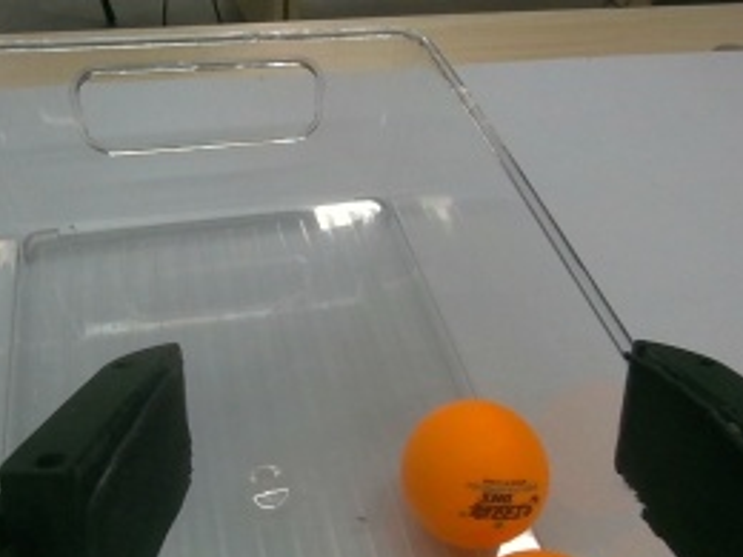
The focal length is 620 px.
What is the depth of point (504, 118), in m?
0.319
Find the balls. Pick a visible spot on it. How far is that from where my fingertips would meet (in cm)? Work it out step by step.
Where the fingertips would meet: at (399, 378), depth ≈ 11.2 cm
Balls: at (478, 472), depth ≈ 15.6 cm
Ahead = object depth − fingertip depth = 15.6 − 11.2 = 4.4 cm
Right of the fingertips ≈ 2.4 cm
Down from the fingertips ≈ 2.7 cm
Total distance = √(ahead² + right² + down²) = √(4.4² + 2.4² + 2.7²) = 5.7 cm
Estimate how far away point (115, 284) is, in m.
0.231
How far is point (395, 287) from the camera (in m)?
0.242
